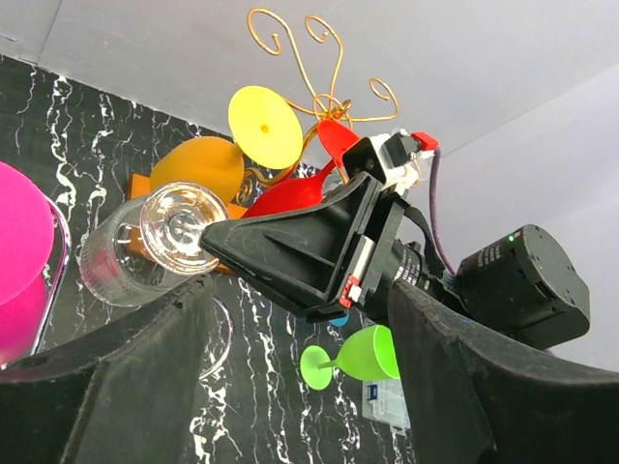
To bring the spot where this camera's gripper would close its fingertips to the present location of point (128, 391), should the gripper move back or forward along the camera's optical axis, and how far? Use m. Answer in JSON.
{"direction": "back", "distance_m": 0.069}

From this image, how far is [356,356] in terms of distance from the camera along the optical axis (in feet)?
2.042

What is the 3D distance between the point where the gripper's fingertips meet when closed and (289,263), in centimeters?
10.9

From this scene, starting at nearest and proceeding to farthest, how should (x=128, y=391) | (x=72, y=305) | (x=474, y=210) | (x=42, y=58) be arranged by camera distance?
1. (x=128, y=391)
2. (x=72, y=305)
3. (x=42, y=58)
4. (x=474, y=210)

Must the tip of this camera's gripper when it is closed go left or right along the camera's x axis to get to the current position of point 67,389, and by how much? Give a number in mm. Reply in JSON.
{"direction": "left", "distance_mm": 31}

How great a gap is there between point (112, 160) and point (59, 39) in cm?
17.1

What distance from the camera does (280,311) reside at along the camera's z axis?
28.44 inches

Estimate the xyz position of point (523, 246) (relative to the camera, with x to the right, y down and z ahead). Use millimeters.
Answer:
(127, 8, 248)

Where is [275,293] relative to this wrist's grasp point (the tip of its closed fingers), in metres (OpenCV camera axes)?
(-0.018, 0.019, 0.113)

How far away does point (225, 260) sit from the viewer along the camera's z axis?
248 millimetres

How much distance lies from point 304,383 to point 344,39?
1.817 ft

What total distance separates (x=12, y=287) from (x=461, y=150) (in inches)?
37.14

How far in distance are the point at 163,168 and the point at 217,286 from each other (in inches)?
10.78

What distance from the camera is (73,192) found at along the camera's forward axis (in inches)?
21.80

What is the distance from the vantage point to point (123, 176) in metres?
0.613

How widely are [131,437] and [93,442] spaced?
1.5 centimetres

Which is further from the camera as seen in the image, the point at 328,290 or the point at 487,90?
the point at 487,90

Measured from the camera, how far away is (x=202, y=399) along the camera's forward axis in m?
0.570

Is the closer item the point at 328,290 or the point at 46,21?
the point at 328,290

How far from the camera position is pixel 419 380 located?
0.110 meters

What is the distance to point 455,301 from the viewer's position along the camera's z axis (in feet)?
0.934

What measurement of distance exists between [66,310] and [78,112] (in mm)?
293

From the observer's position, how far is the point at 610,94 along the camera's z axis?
2.455 feet

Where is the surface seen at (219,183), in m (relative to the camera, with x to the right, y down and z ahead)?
(-0.088, -0.047, 0.406)

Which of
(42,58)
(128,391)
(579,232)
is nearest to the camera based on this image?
(128,391)

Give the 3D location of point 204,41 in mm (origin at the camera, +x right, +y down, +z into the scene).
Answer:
(-151, -275, 599)
